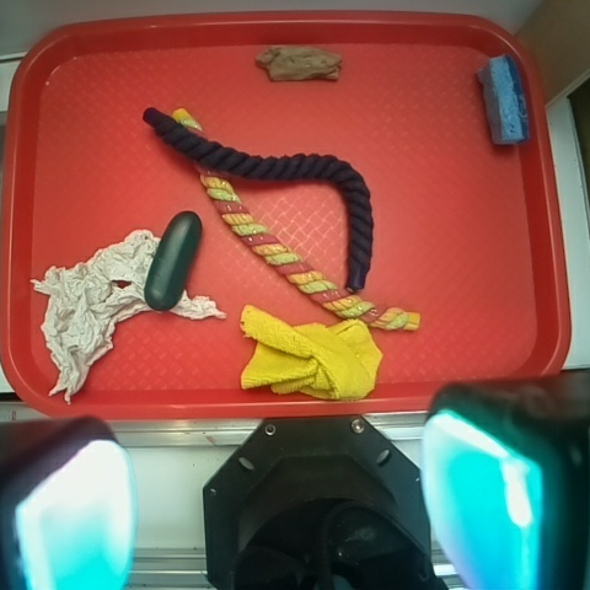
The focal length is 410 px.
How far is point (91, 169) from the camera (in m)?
0.307
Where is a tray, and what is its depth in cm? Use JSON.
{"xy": [449, 246], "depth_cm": 30.5}
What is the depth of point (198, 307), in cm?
29.2
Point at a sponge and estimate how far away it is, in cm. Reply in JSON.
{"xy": [503, 98], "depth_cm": 28.7}
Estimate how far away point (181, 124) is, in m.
0.281
